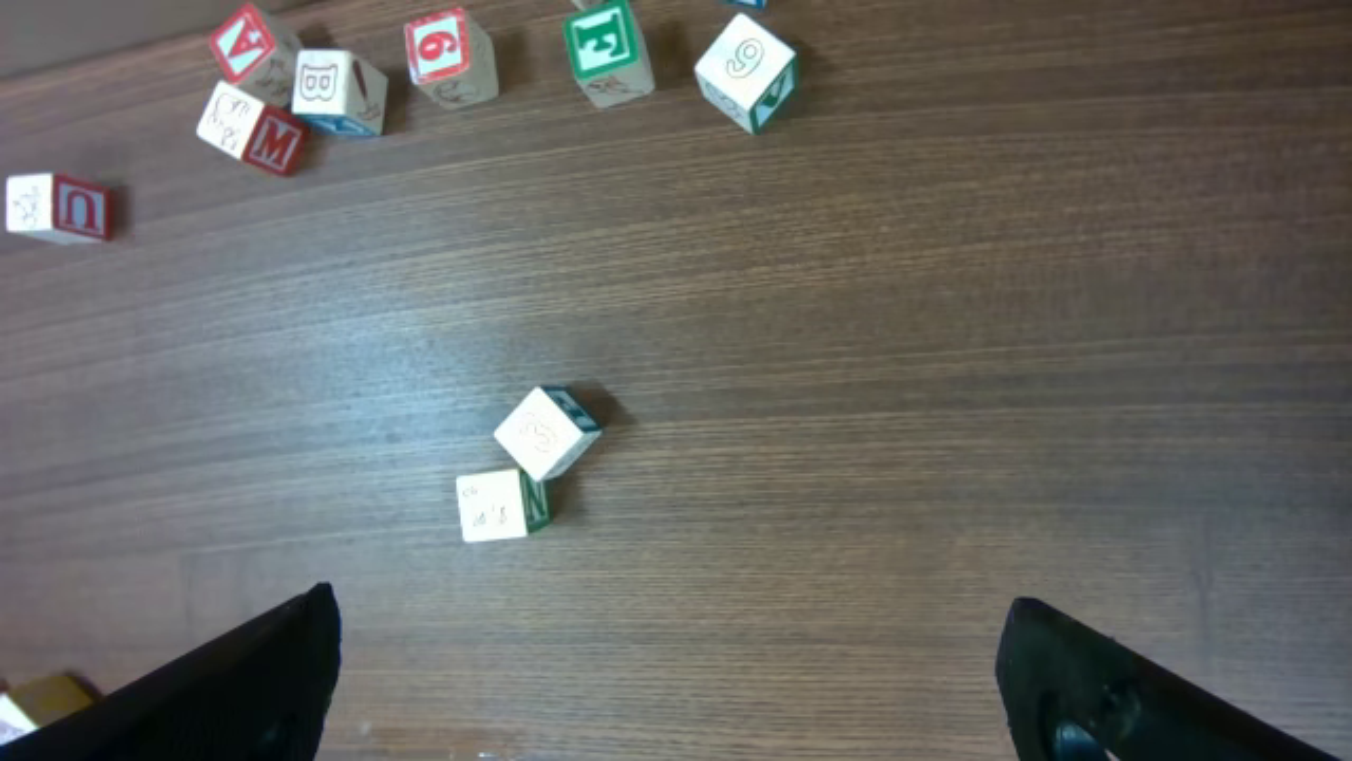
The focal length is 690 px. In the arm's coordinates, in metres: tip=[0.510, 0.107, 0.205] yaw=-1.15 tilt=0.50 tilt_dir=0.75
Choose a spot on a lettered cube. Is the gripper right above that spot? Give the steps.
Lettered cube: pixel (58, 208)
Spot straight below the gripper: (755, 478)
Offset right in the image: about -0.360 m
Offset up in the image: about 0.134 m
Image right, in the arm's axes = (cos(yaw), sin(yaw)) = (cos(-1.15), sin(-1.15)) = (0.408, -0.913)
Image up, in the arm's axes = (-sin(yaw), cos(yaw)) = (0.913, 0.408)
Move = offset right * image right + offset up * image up = -0.360 * (0.408, -0.913) + 0.134 * (0.913, 0.408) = (-0.025, 0.383) m
Target = tip + move = (0.510, 0.107) + (-0.025, 0.383) = (0.485, 0.490) m
Length of the move = sqrt((-0.025)^2 + 0.383^2) = 0.384 m
Lined up (within 0.02 m)? 0.384 >= 0.02, so no
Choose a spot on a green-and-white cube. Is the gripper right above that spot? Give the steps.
Green-and-white cube: pixel (503, 504)
Spot straight below the gripper: (755, 478)
Offset right in the image: about -0.107 m
Offset up in the image: about -0.010 m
Image right, in the arm's axes = (cos(yaw), sin(yaw)) = (cos(-1.15), sin(-1.15)) = (0.408, -0.913)
Image up, in the arm's axes = (-sin(yaw), cos(yaw)) = (0.913, 0.408)
Move = offset right * image right + offset up * image up = -0.107 * (0.408, -0.913) + (-0.010) * (0.913, 0.408) = (-0.053, 0.094) m
Target = tip + move = (0.510, 0.107) + (-0.053, 0.094) = (0.457, 0.201) m
Length of the move = sqrt((-0.053)^2 + 0.094^2) = 0.108 m
Lined up (within 0.02 m)? 0.108 >= 0.02, so no
